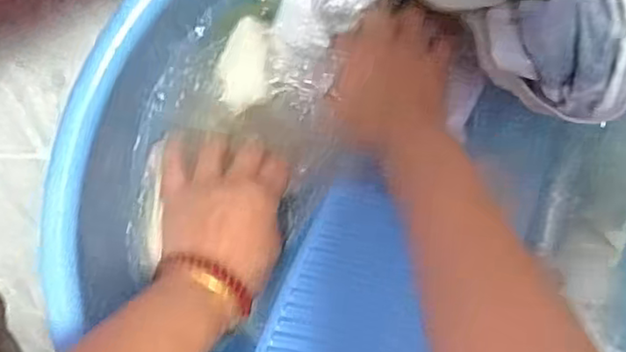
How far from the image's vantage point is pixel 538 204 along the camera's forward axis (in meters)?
0.498

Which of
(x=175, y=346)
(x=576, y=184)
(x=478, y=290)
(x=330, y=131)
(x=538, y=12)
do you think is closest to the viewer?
(x=478, y=290)

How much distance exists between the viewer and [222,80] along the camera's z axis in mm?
442

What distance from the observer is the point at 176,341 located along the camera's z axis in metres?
0.352

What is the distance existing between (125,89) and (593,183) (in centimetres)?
34.7

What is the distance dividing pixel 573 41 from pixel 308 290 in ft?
0.769

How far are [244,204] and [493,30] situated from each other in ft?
0.657

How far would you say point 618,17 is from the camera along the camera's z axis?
0.382m

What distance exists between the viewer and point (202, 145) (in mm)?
469

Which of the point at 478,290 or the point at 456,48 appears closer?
the point at 478,290

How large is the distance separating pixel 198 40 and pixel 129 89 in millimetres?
57

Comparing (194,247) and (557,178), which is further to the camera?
(557,178)

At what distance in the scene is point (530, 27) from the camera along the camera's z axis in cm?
39.7

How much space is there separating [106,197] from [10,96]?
146mm

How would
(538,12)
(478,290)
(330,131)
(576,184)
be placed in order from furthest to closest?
(576,184)
(330,131)
(538,12)
(478,290)

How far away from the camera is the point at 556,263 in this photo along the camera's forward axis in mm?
504

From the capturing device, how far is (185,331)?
0.358m

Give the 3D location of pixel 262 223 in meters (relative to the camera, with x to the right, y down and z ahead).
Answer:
(-0.032, 0.031, 0.438)

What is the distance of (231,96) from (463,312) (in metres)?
0.221

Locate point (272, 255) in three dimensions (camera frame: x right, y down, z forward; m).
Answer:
(-0.026, 0.052, 0.445)

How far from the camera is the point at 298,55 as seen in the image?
444 millimetres

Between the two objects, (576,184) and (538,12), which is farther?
(576,184)

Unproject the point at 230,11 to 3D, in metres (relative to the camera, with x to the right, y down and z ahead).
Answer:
(-0.055, -0.111, 0.438)
